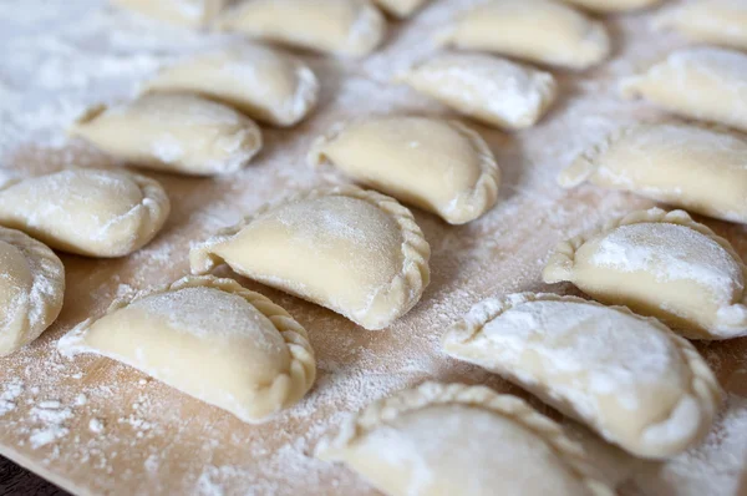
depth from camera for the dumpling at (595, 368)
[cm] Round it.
29 cm
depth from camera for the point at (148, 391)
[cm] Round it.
32 cm
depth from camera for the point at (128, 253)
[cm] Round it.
36 cm
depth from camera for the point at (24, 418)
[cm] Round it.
31 cm
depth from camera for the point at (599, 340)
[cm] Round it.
30 cm
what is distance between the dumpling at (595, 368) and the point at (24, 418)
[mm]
161 mm
